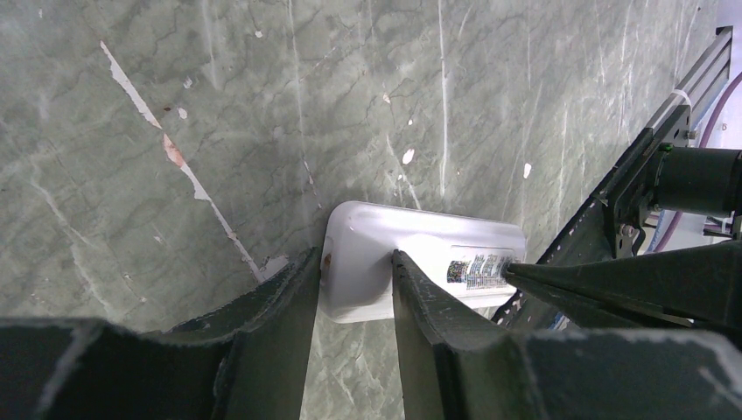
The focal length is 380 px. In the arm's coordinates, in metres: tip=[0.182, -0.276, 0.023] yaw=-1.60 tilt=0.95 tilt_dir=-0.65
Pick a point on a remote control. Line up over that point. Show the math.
Remote control: at (437, 245)
Where the gripper would land: (354, 256)
Error right in the picture: about 0.039 m
Error up in the picture: about 0.000 m
Picture right, in the arm's axes = (cos(yaw), sin(yaw)) = (cos(-1.60), sin(-1.60)) = (-0.029, -1.000)
Picture up, in the arm's axes = (-sin(yaw), cos(yaw)) = (1.000, -0.029)
Move = error right * picture right + error up * picture up = 0.039 * (-0.029, -1.000) + 0.000 * (1.000, -0.029) = (-0.001, -0.039) m
Target = tip + move = (0.182, -0.276) + (-0.001, -0.039) = (0.181, -0.315) m
Distance to move = sqrt((-0.001)^2 + (-0.039)^2) = 0.039 m
Already lined up (within 0.02 m)? 0.039 >= 0.02, so no
